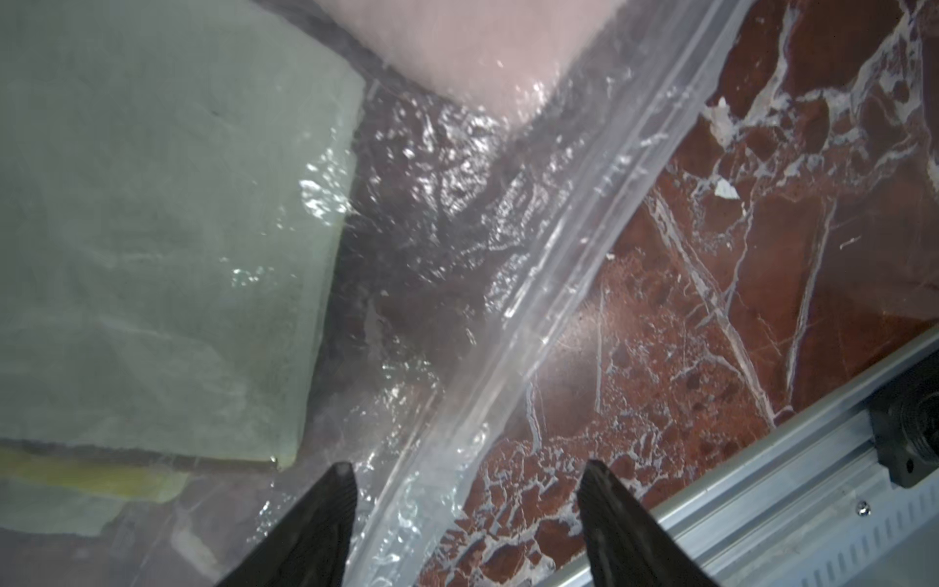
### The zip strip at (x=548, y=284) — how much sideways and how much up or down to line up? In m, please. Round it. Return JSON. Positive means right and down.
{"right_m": 0.04, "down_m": -0.01}

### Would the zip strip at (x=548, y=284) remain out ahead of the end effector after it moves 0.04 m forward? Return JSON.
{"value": true}

